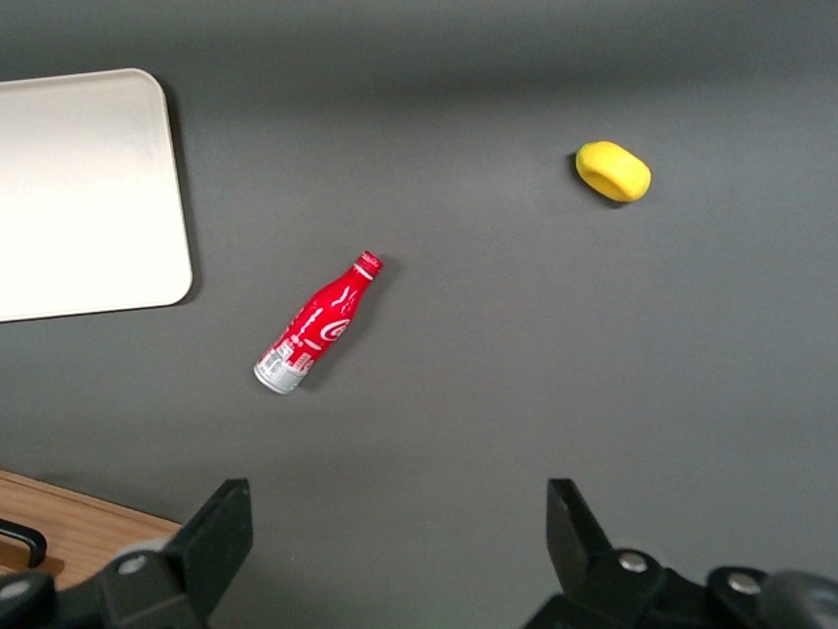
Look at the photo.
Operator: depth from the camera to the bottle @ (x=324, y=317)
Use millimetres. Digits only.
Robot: 543
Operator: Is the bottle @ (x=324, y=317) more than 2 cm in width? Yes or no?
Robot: Yes.
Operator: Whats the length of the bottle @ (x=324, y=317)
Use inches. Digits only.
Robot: 7.2
